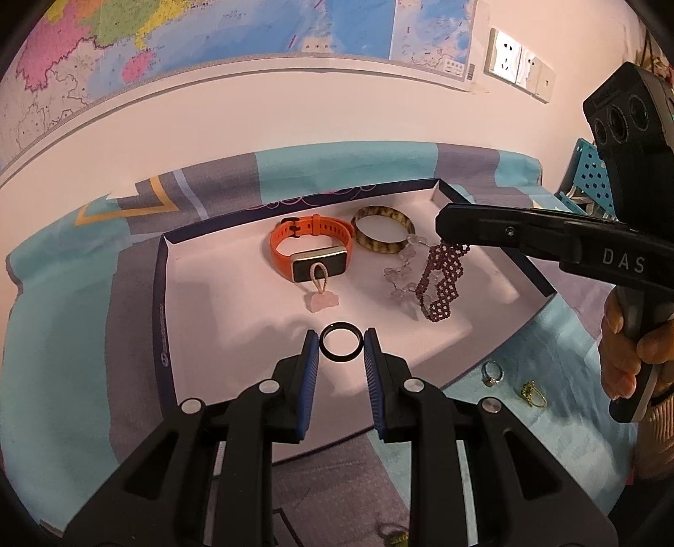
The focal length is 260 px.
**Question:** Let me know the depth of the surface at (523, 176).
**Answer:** Around 43.8 centimeters.

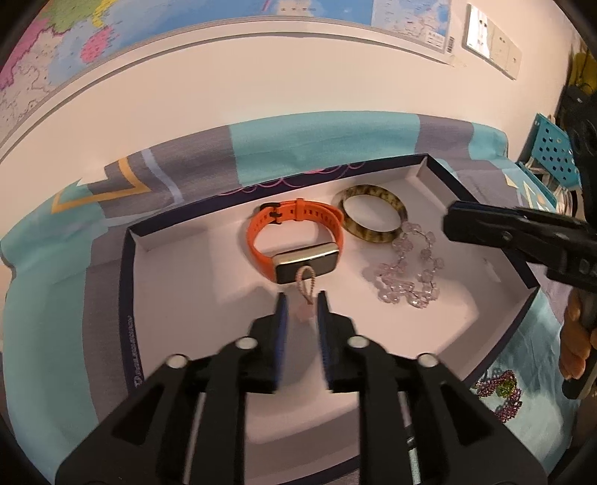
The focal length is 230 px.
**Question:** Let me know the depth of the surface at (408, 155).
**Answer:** Around 20.7 centimeters.

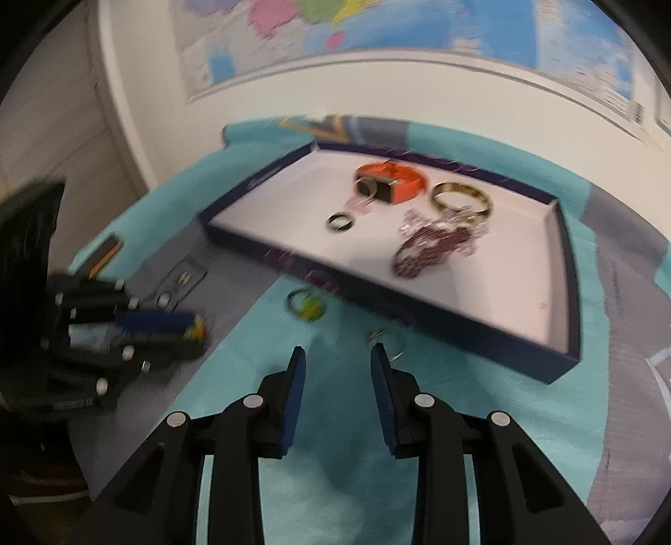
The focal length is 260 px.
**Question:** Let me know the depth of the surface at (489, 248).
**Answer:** Around 17.6 centimeters.

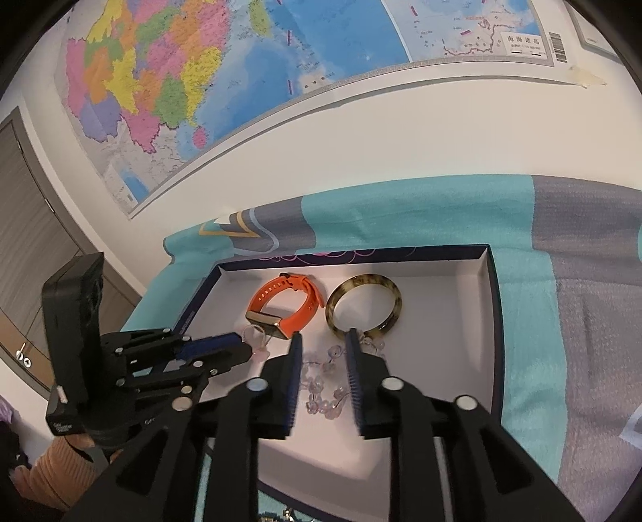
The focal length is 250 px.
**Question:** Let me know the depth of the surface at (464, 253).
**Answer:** Around 15.9 centimeters.

